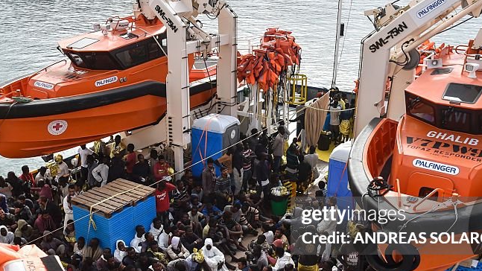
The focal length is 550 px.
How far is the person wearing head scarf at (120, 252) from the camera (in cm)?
785.5
